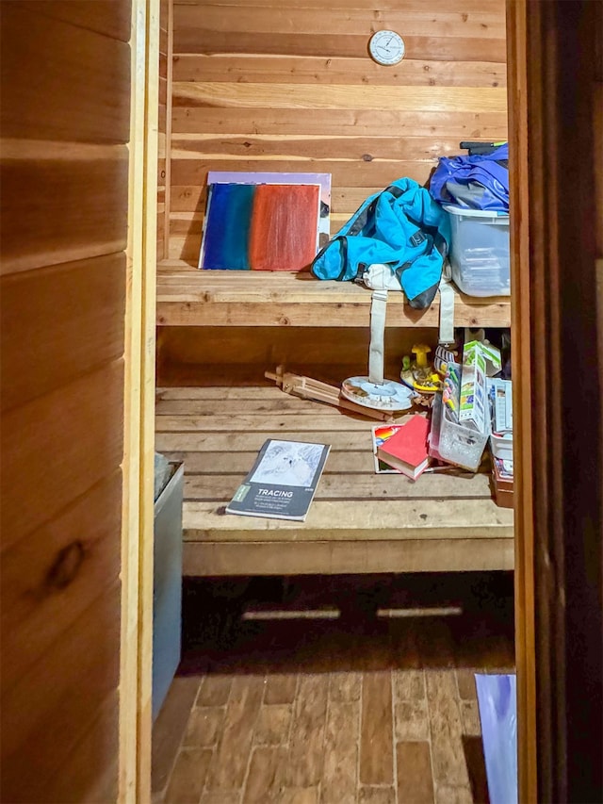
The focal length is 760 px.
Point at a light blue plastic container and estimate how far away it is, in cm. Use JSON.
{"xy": [167, 586], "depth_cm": 201.7}
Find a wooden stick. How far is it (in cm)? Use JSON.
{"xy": [321, 393], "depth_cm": 290.0}
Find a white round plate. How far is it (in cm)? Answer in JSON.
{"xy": [378, 394], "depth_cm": 280.8}
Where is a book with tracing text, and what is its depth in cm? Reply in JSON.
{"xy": [281, 481], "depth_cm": 231.4}
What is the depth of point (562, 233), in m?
1.39
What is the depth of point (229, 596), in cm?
260.5
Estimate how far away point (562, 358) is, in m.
1.40
